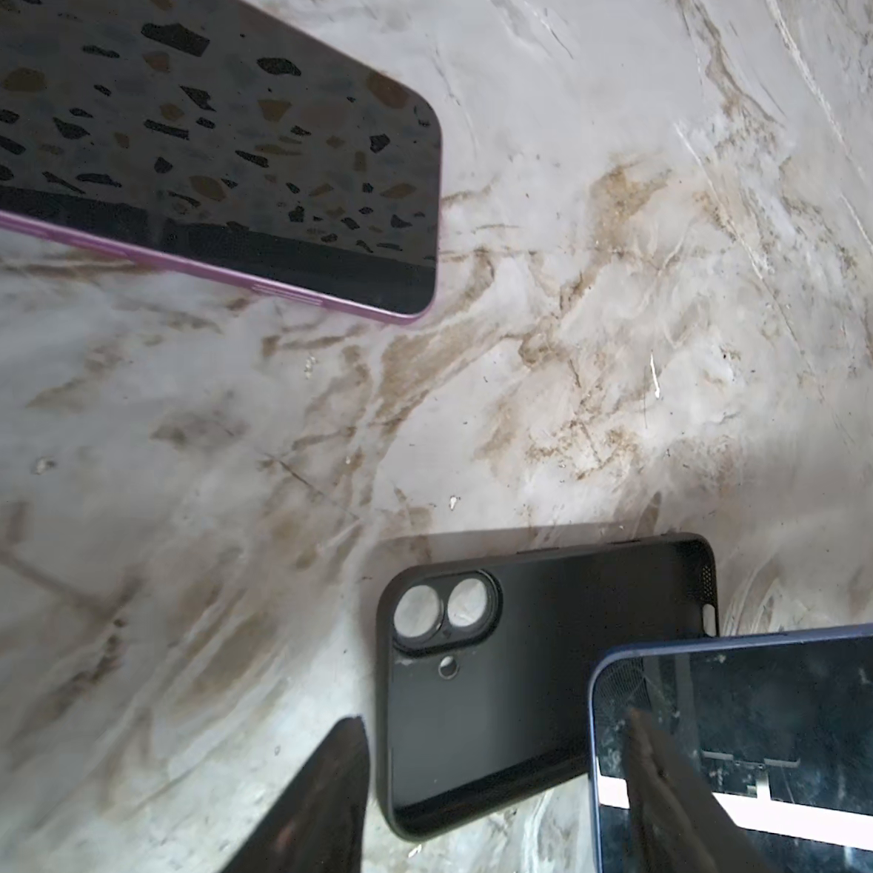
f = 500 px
[request] If the gripper swept sideways toward the blue phone, which of its sides, right or left, would the gripper reach last, as seen from the camera?
[reply] Right
[request] With pixel x growing to the right, is the blue phone's x-coordinate smaller or larger than the gripper's in the camera image?
[reply] Larger
